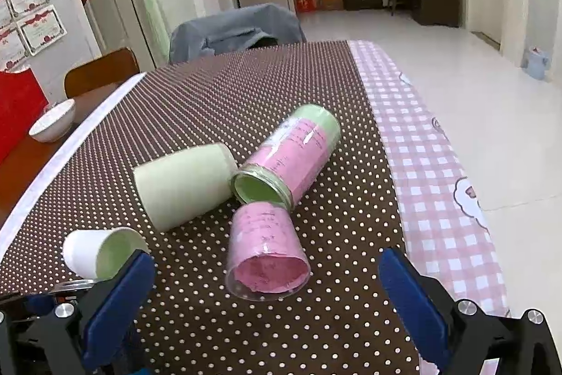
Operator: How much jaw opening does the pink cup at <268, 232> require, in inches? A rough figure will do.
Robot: 2 in
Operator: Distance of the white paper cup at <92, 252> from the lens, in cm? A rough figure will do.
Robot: 22 cm
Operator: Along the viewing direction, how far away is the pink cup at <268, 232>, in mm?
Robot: 212 mm
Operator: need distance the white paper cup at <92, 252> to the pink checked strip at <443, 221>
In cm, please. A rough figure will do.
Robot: 34 cm
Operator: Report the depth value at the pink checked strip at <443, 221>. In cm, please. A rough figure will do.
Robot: 25 cm
